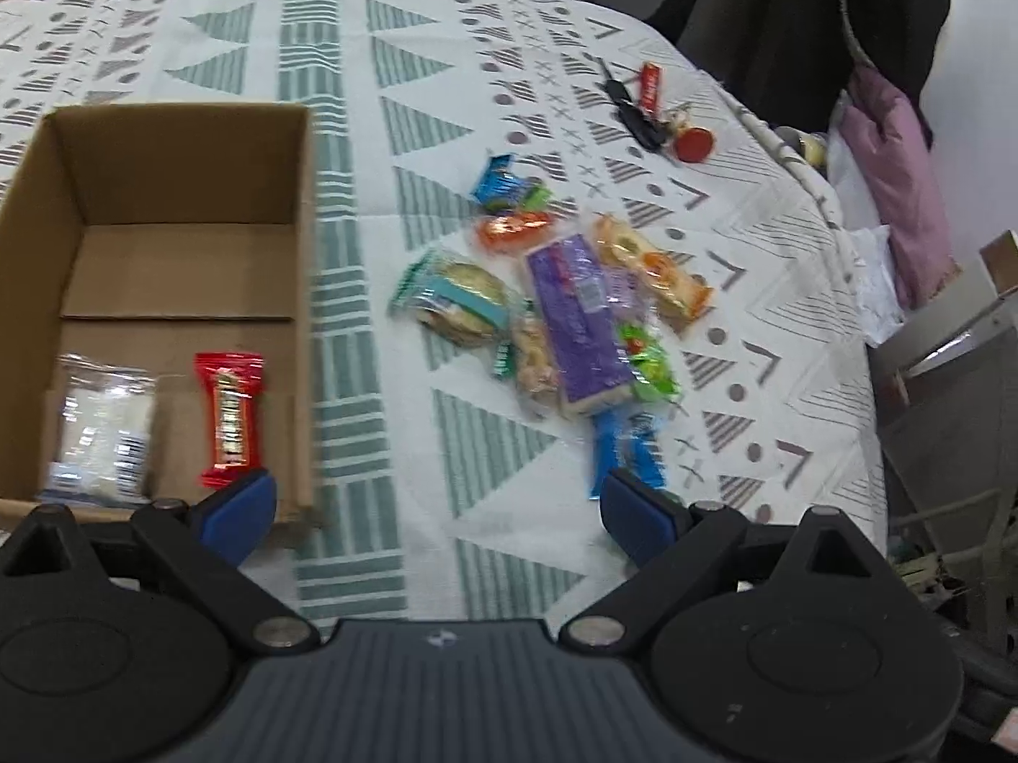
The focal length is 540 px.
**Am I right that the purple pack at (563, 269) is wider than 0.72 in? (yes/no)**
yes

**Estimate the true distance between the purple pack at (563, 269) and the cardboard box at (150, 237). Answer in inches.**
10.2 in

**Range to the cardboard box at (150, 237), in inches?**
11.6 in

